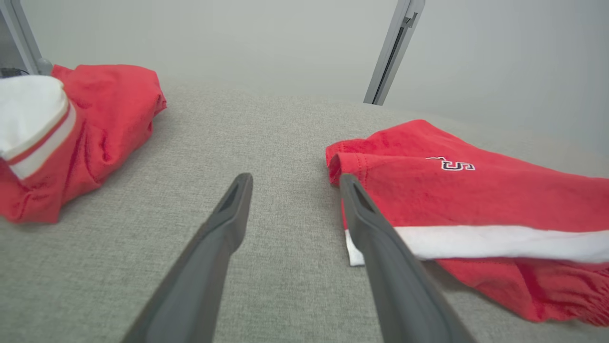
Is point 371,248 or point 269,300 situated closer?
point 371,248

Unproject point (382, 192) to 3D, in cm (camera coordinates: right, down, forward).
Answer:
(5.7, 2.0, 16.6)

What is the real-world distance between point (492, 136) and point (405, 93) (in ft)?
1.229

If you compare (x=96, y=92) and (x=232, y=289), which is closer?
(x=232, y=289)

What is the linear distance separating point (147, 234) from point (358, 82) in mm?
651

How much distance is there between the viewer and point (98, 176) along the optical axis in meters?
0.170

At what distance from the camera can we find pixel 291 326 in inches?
5.17

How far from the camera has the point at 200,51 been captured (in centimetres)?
63.3

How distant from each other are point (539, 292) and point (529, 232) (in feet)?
0.142

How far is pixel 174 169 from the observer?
0.662 feet

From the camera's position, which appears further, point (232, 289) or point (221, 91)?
point (221, 91)

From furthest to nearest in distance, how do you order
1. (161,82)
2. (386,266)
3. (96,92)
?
(161,82) → (96,92) → (386,266)

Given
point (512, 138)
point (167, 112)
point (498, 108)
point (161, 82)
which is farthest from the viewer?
point (498, 108)

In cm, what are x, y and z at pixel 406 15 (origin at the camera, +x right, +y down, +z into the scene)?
(26.2, -37.9, 57.5)

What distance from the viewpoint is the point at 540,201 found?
16.1 cm

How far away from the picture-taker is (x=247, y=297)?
0.454 ft

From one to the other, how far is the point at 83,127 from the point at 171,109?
0.358 feet

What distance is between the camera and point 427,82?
67.5cm

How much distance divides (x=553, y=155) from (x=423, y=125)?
0.319 metres

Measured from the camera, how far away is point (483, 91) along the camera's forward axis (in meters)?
0.680

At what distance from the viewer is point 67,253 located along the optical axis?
0.458 feet

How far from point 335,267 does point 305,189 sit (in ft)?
0.230

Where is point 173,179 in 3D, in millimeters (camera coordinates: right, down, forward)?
(-108, 12, 194)
